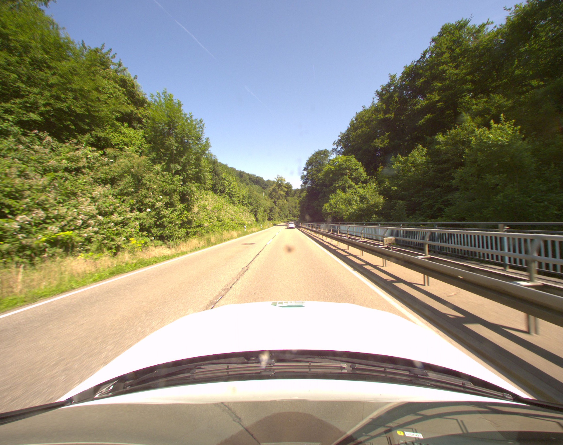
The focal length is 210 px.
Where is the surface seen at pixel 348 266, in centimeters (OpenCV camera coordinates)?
(214, 152, 716)

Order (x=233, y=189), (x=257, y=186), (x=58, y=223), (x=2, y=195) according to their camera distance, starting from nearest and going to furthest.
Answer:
(x=2, y=195), (x=58, y=223), (x=233, y=189), (x=257, y=186)

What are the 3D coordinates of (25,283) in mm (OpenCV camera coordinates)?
(-5935, 1387, 4802)

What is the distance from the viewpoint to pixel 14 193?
596 centimetres

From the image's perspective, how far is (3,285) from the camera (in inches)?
178

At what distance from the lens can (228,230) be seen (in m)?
22.9

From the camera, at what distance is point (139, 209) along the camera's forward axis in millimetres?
11494

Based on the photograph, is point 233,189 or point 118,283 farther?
point 233,189

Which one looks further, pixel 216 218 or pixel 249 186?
pixel 249 186

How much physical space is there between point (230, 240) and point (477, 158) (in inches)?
703

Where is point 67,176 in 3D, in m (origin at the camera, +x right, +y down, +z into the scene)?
(-8.80, -1.78, 8.48)

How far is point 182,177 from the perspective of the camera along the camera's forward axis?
11641 mm

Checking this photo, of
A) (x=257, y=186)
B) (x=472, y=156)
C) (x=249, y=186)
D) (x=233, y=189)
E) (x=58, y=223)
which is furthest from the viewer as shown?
(x=249, y=186)

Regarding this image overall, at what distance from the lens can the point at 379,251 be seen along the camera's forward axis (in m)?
6.22

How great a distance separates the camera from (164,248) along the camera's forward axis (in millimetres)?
10078

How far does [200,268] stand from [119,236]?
4529 mm

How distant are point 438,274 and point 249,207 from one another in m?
39.2

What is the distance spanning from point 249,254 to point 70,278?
630 centimetres

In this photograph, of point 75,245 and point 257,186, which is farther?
point 257,186

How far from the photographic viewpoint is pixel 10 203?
588 cm

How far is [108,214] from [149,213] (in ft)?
5.99

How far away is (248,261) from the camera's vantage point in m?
8.37

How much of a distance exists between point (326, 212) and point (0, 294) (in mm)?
35571
